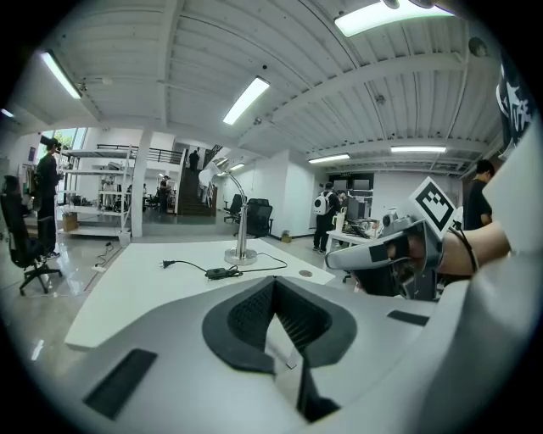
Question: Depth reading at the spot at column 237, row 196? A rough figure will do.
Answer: About 4.9 m.

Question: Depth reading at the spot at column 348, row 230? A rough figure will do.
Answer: About 1.7 m.

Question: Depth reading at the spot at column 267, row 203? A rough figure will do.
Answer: About 3.0 m.

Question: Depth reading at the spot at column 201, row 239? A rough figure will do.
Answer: About 2.8 m.

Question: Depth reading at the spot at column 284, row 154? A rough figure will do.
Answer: About 3.7 m.

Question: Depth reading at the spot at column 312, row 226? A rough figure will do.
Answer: About 4.7 m.

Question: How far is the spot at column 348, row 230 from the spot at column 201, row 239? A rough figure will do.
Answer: About 3.1 m.

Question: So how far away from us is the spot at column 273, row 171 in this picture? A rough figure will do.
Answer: About 4.0 m.

